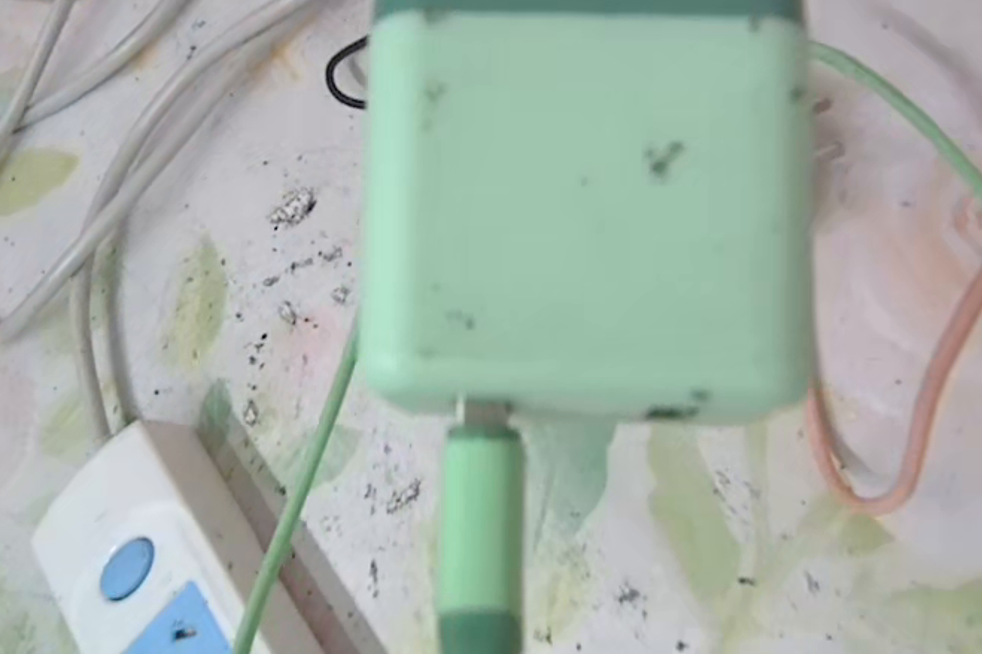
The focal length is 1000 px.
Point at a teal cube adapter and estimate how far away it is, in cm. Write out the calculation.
Location: (583, 207)
Opposite edges: (369, 153), (809, 162)
Span in pixels = sqrt((809 - 369)^2 + (162 - 153)^2) = 440 px
Physical span ≈ 3.8 cm
Depth = focal length * physical span / span in pixels = 1000 * 3.8 / 440 = 8.6 cm
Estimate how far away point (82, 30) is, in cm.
40.8
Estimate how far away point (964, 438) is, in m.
0.241
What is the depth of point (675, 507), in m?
0.262
